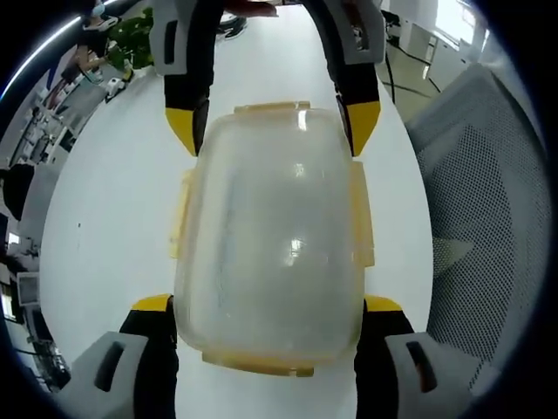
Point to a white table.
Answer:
(112, 201)

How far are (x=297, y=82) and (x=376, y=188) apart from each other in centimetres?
21.3

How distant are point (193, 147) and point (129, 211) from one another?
0.190m

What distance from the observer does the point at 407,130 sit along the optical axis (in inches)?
7.85

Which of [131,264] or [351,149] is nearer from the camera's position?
[351,149]

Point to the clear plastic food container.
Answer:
(272, 229)

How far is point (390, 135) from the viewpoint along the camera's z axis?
0.190 metres

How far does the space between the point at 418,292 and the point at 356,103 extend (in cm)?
17.5

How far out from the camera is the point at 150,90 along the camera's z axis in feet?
1.209

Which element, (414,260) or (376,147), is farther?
(376,147)

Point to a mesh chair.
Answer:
(488, 201)

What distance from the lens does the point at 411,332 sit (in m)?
0.054

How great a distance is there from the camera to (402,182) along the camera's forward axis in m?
0.168

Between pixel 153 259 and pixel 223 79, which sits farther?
pixel 223 79

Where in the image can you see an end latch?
[270, 109]

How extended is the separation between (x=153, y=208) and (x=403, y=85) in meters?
2.390

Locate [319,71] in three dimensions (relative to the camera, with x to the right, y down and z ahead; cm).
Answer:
(7.9, -25.3, 25.7)

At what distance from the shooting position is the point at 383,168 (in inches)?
6.94

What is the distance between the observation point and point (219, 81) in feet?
0.941

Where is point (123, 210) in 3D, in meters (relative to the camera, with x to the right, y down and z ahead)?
(-0.237, -0.001, 0.216)

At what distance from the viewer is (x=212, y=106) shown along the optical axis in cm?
25.6
